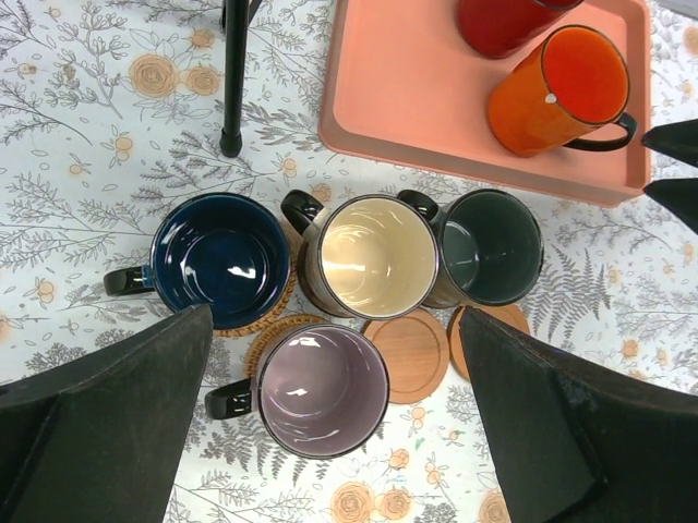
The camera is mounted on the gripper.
- Would it be wrong to deny that the orange cup is to the right of the cream mug at (369,253), from the camera's perspective?
= yes
- To keep the lilac mug at (319,389) from colliding with the orange cup, which sideways direction in the image should it not be moved, right or left?
= right
